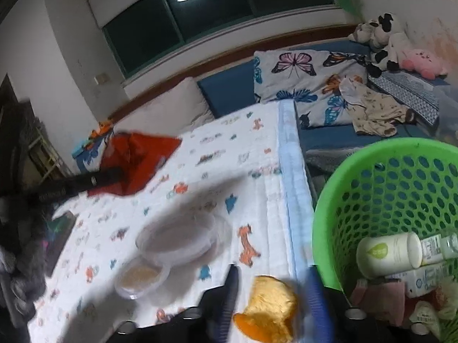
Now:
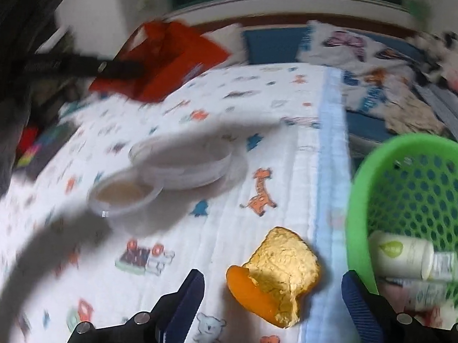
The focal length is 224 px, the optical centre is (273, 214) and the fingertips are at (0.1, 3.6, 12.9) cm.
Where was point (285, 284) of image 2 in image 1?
[278, 314]
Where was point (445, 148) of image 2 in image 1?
[396, 148]
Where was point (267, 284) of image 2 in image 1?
[263, 318]
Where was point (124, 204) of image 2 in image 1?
[146, 285]
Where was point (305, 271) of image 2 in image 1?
[287, 302]
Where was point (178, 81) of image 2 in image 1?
[152, 171]
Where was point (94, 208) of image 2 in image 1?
[121, 293]
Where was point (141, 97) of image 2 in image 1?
[128, 191]
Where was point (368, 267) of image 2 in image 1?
[336, 283]
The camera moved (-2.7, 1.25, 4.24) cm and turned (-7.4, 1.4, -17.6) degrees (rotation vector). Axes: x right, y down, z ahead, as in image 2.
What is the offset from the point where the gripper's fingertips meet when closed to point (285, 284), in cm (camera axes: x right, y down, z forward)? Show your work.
Match in image 1: (278, 314)
Lens distortion: too large to triangulate
Depth by eye ≈ 11.2 cm
Right of the camera ≈ 0.6 cm
Down from the camera ≈ 3.7 cm
From the fingertips = (right, down, depth) - fingertips = (0.6, 3.7, 11.2) - (0.1, 3.6, 12.9) = (0.5, 0.1, -1.7) cm
Would closing now pinch that exact spot? yes
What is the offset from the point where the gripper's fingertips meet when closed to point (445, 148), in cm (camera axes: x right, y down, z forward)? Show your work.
Match in image 1: (396, 148)
Lens distortion: too large to triangulate
Depth by eye ≈ 18.9 cm
Right of the camera ≈ 19.5 cm
Down from the camera ≈ -7.4 cm
From the fingertips = (right, down, depth) - fingertips = (19.5, -7.4, 18.9) - (0.1, 3.6, 12.9) = (19.4, -11.0, 6.0) cm
Would closing now pinch that exact spot? no
